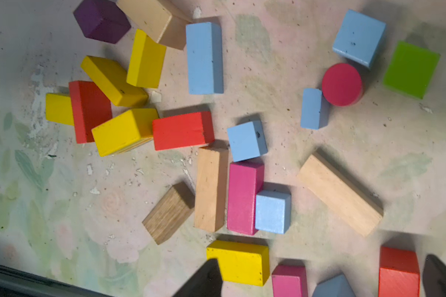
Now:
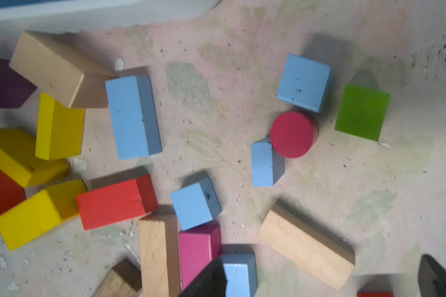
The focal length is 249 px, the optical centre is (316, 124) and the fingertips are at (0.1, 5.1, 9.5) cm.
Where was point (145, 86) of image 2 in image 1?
[217, 33]
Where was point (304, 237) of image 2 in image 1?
[339, 183]
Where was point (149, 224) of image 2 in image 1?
[207, 153]
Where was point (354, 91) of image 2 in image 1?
[406, 49]
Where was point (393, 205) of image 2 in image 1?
[427, 169]
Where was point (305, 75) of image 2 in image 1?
[361, 30]
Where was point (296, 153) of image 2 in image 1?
[344, 101]
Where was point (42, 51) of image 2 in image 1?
out of view
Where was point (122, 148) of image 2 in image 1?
[192, 84]
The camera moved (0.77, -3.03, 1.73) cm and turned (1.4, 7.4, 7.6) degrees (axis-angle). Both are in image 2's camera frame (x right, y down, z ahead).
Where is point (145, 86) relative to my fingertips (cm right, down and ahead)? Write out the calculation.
In image 1: (217, 33)
Lens distortion: small, but non-square pixels can throw off triangulation
Depth by eye ≈ 20.2 cm
Right of the camera ≈ -13.9 cm
Down from the camera ≈ -2.9 cm
Offset = (right, down, depth) − fingertips = (-13.9, -2.9, 20.2) − (0.1, 5.1, 9.5) = (-14.0, -8.0, 10.7) cm
Between the fingers? no
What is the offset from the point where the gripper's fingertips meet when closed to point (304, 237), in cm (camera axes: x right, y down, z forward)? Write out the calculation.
In image 1: (339, 183)
Lens distortion: small
With the camera's turn undone = (339, 183) rotated by (-1.4, -7.4, -7.6) degrees = (315, 188)
Parallax in y = 188 − 237 = -49 px
Pixels from centre = 188 − 124 = 64 px
Depth = (focal length × move down − pixels from centre × move ahead) / parallax = (249 × (-3.03) − 64 × 1.73) / (-49) = (-754.47 − 110.72) / (-49) = -865.19 / (-49) = 17.7 cm
Right of the camera ≈ -0.8 cm
Down from the camera ≈ 7.5 cm
Offset = (right, down, depth) − fingertips = (-0.8, 7.5, 17.7) − (0.1, 5.1, 9.5) = (-0.9, 2.4, 8.2) cm
Between the fingers? no
